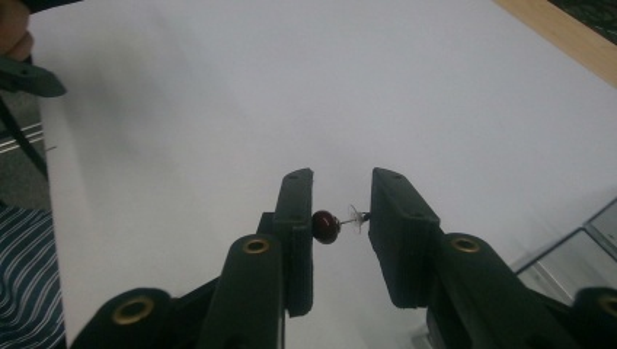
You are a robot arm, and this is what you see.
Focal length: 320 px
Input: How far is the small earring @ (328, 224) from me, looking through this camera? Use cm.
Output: 8.6cm
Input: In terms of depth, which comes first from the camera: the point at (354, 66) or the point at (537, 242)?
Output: the point at (537, 242)
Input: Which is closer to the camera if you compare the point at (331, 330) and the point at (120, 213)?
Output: the point at (331, 330)
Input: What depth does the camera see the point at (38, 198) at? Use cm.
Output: 93.6cm
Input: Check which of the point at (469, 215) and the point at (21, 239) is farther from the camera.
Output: the point at (21, 239)
